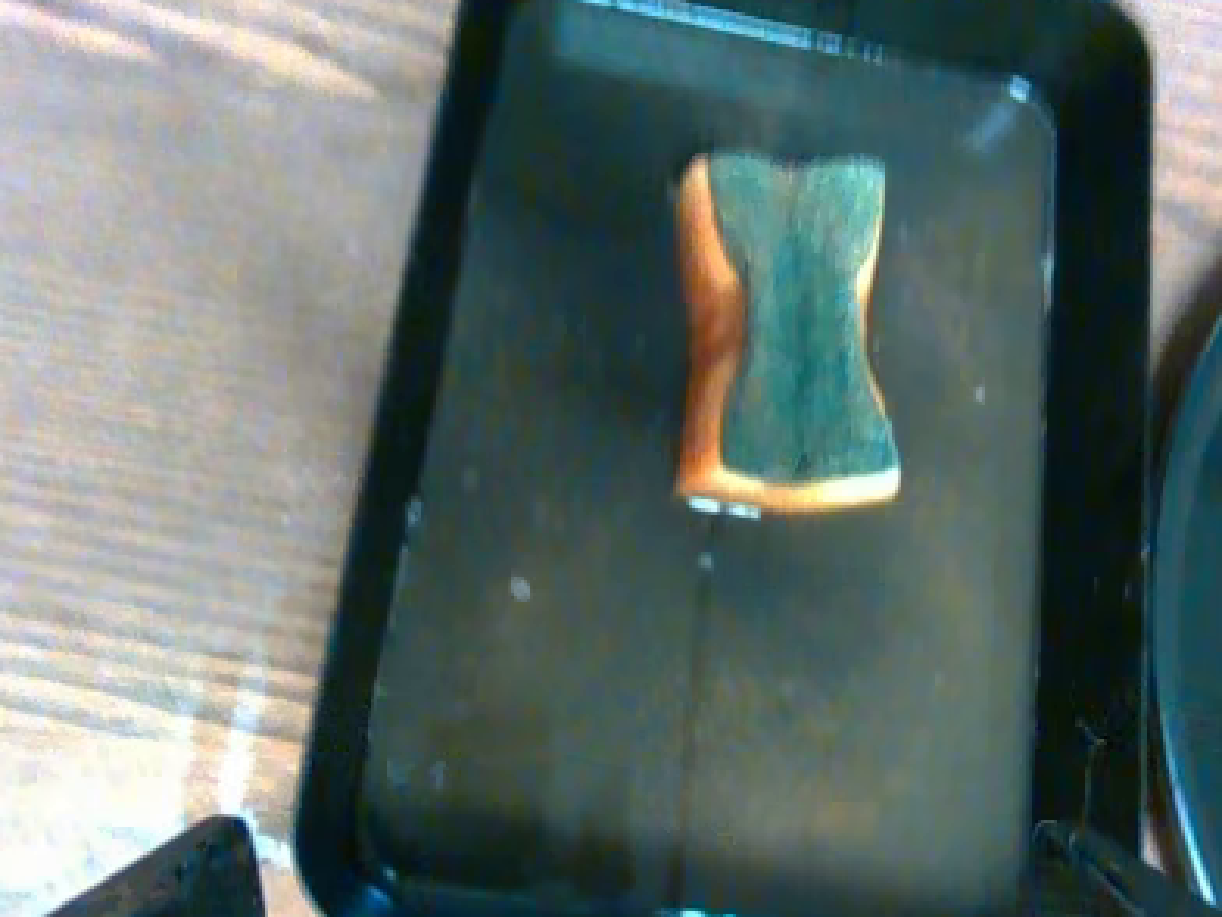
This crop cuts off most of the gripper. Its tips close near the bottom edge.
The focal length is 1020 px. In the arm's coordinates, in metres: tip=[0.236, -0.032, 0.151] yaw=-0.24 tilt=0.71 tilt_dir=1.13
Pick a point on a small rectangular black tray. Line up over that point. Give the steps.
Small rectangular black tray: pixel (702, 737)
Going straight down, the gripper lands at: (533, 804)
Offset right in the image ~ 0.042 m
Offset up in the image ~ 0.017 m
Image right, in the arm's axes = (cos(yaw), sin(yaw)) = (cos(-0.24), sin(-0.24)) = (0.971, -0.238)
Image up, in the arm's axes = (-sin(yaw), cos(yaw)) = (0.238, 0.971)
Move = offset right * image right + offset up * image up = 0.042 * (0.971, -0.238) + 0.017 * (0.238, 0.971) = (0.045, 0.007) m
New position = tip + move = (0.236, -0.032) + (0.045, 0.007) = (0.281, -0.025) m
Length of the move = sqrt(0.045**2 + 0.007**2) = 0.046 m
Lined up to begin with (within 0.02 m)? 0.046 >= 0.02, so no
